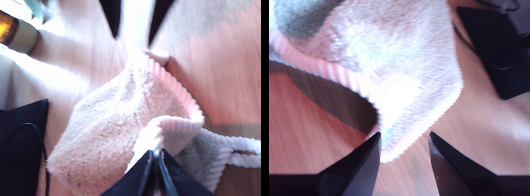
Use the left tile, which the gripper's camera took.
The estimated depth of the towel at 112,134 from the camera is 8.5 in.
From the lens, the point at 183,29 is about 10.9 in away.
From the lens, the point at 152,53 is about 10.6 in away.
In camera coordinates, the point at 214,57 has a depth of 9.5 in.
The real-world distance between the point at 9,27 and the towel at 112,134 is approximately 14.8 in.
